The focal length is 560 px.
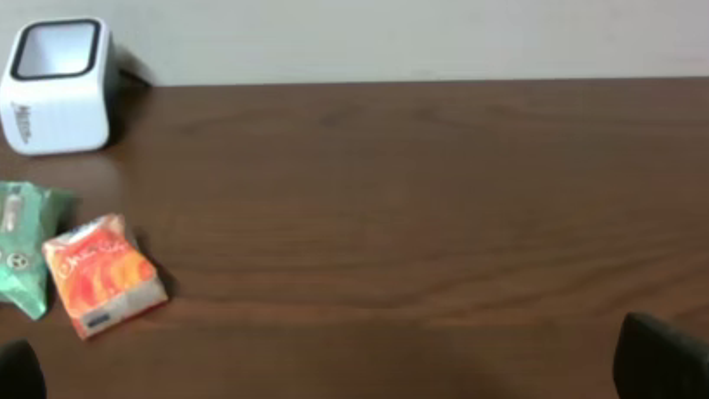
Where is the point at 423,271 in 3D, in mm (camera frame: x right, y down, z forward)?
(43, 45, 363)

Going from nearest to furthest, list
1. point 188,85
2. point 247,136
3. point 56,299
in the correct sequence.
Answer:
point 56,299
point 247,136
point 188,85

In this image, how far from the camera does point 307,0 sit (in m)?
0.562

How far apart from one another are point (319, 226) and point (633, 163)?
27.0 centimetres

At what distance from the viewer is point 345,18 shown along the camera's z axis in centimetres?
57.5

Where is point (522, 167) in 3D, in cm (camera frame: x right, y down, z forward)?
(13.7, -2.7, 47.1)

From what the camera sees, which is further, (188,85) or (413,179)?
(188,85)

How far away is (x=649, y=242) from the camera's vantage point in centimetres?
39.4

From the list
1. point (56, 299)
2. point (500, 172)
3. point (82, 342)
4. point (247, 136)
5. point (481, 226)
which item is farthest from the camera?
point (247, 136)

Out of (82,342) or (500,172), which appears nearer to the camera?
(82,342)

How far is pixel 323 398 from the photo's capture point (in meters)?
0.285

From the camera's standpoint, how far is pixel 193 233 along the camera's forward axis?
391mm

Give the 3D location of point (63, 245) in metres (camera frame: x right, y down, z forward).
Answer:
(-0.175, 0.028, 0.326)

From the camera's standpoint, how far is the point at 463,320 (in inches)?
13.02

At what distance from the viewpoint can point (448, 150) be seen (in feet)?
1.620

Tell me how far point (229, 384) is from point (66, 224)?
0.644 feet

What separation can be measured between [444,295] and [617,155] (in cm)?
24.0

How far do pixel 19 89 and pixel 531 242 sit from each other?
1.383 feet

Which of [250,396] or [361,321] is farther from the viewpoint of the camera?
[361,321]

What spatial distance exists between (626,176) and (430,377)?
0.872 feet

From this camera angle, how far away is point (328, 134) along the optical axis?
0.513m

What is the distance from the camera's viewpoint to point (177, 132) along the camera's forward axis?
0.514m

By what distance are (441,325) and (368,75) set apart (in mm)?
353
